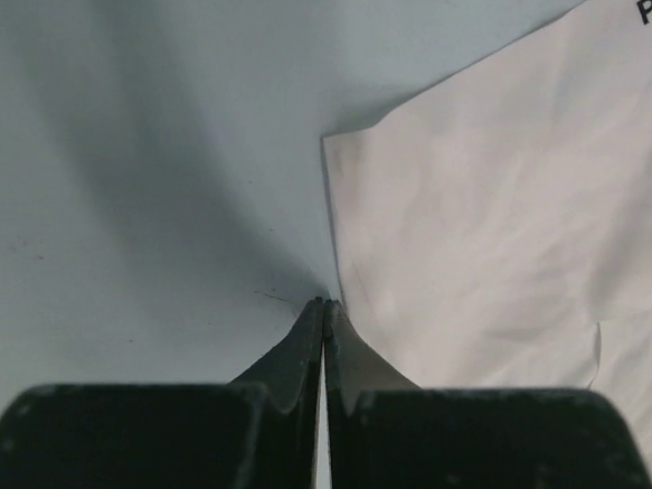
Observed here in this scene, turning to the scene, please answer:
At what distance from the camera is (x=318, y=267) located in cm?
14.8

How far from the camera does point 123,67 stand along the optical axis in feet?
0.389

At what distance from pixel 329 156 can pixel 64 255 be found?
0.087 m

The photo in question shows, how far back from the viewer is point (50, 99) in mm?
118

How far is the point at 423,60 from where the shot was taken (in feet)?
0.430

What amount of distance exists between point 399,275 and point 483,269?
0.032 metres

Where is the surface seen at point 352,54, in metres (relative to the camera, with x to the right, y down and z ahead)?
(0.008, -0.055, 0.127)

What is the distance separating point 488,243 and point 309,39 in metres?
0.090

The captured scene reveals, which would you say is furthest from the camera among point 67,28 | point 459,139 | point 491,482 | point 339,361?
point 459,139

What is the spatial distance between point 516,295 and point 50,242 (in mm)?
160

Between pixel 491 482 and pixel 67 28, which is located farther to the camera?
pixel 67 28

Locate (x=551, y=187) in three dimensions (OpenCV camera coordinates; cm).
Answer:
(7.9, -2.0, 15.1)

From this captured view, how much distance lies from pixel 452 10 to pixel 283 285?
0.325 feet

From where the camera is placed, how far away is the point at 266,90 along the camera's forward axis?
12.7cm

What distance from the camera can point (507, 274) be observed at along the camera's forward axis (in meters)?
0.160

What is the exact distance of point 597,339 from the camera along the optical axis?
0.178 m

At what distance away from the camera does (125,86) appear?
0.120 meters

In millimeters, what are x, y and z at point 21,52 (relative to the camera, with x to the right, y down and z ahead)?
(-80, -50, 114)

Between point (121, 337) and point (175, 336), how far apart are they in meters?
0.017

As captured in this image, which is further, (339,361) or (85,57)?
(85,57)

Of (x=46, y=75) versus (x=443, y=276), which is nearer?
(x=46, y=75)

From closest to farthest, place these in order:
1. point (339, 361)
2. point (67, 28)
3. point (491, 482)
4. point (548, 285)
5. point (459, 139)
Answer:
point (491, 482)
point (339, 361)
point (67, 28)
point (459, 139)
point (548, 285)

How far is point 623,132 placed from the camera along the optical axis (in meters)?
0.149
